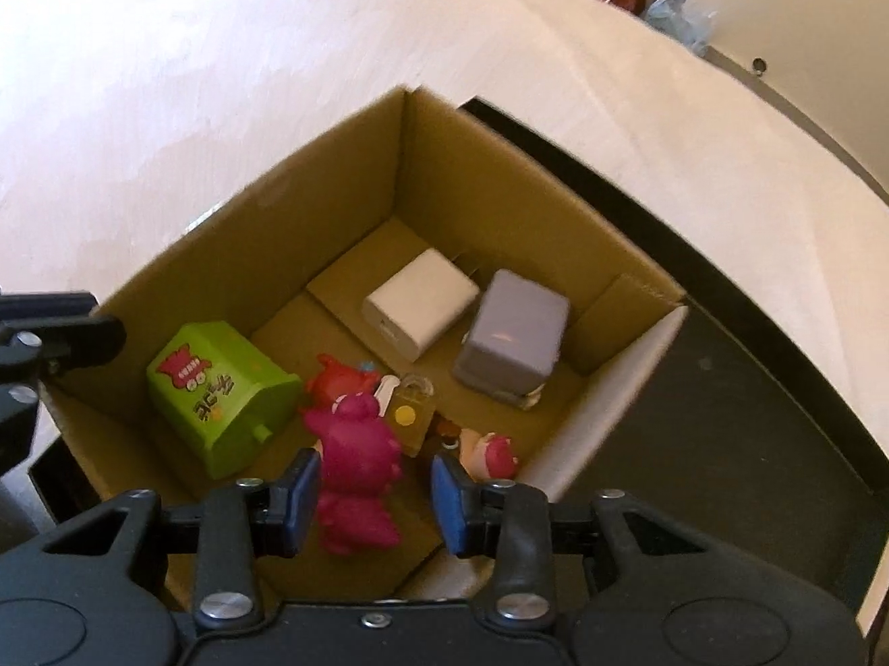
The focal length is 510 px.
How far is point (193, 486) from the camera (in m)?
0.231
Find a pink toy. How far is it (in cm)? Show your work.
Position in the image: (359, 444)
Edge pixels: (347, 395), (366, 548)
Size in pixels = √((366 − 347)² + (548 − 395)²) = 154 px
Physical size ≈ 6.3 cm
Distance from the camera = focal length × physical size / size in pixels = 510 × 6.3 / 154 = 20.9 cm
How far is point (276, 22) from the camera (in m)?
0.396
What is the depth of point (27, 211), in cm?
32.0
